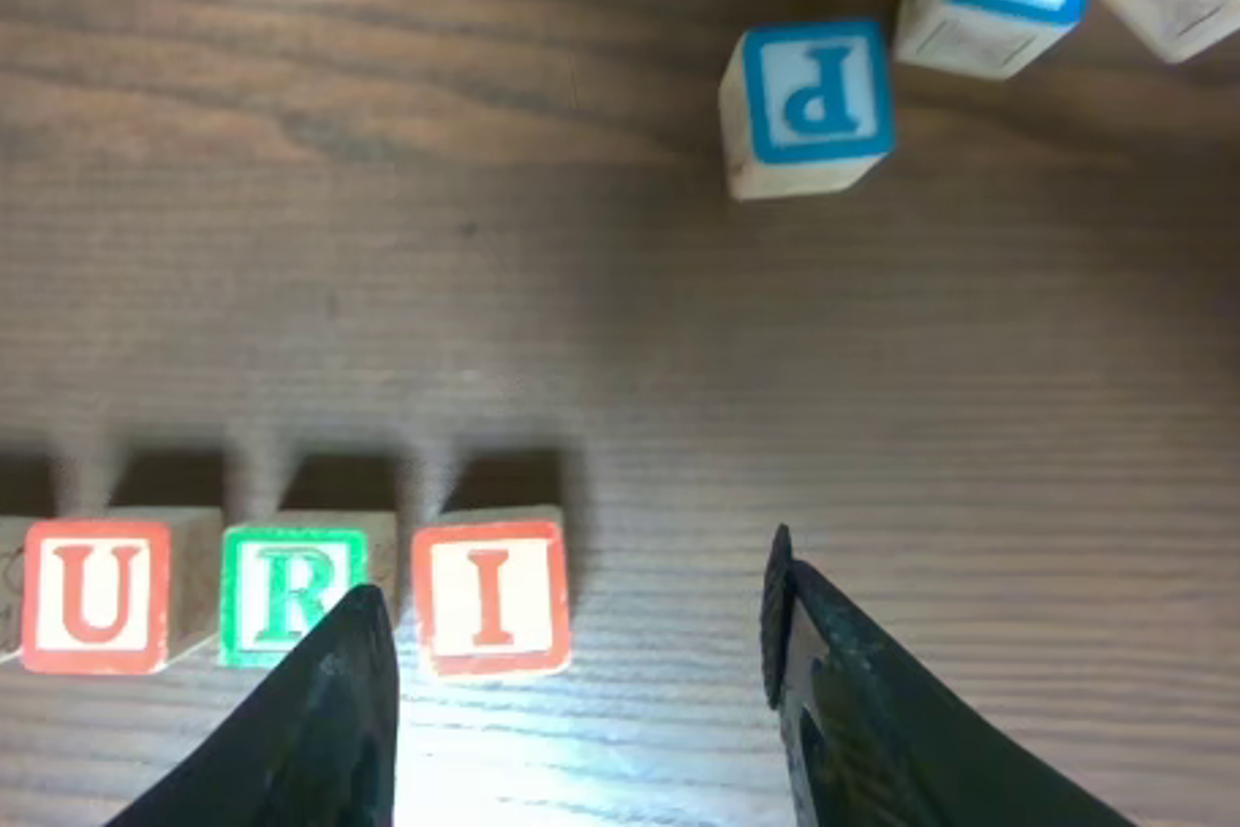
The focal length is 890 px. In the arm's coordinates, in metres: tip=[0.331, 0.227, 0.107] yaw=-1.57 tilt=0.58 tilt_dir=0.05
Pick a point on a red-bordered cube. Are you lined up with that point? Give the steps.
Red-bordered cube: at (488, 556)
Going straight down, the gripper lands at: (574, 568)
Gap right in the picture ≈ -0.018 m
Gap up in the picture ≈ 0.002 m
Picture right, in the arm's axes = (cos(yaw), sin(yaw)) = (cos(-1.57), sin(-1.57)) = (0.001, -1.000)
Picture up, in the arm's axes = (-sin(yaw), cos(yaw)) = (1.000, 0.001)
Move = gap right × picture right + gap up × picture up = -0.018 × (0.001, -1.000) + 0.002 × (1.000, 0.001) = (0.002, 0.018) m
New position = tip + move = (0.331, 0.227) + (0.002, 0.018) = (0.333, 0.245) m
Distance to move = √(0.002² + 0.018²) = 0.018 m
Lined up (within 0.02 m)? 0.018 < 0.02, so yes
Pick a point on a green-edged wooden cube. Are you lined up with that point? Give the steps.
Green-edged wooden cube: at (300, 556)
Going straight down, the gripper lands at: (574, 568)
Gap right in the picture ≈ -0.056 m
Gap up in the picture ≈ 0.001 m
Picture right, in the arm's axes = (cos(yaw), sin(yaw)) = (cos(-1.57), sin(-1.57)) = (0.001, -1.000)
Picture up, in the arm's axes = (-sin(yaw), cos(yaw)) = (1.000, 0.001)
Move = gap right × picture right + gap up × picture up = -0.056 × (0.001, -1.000) + 0.001 × (1.000, 0.001) = (0.001, 0.056) m
New position = tip + move = (0.331, 0.227) + (0.001, 0.056) = (0.332, 0.283) m
Distance to move = √(0.001² + 0.056²) = 0.056 m
Lined up (within 0.02 m)? 0.056 ≥ 0.02, so no
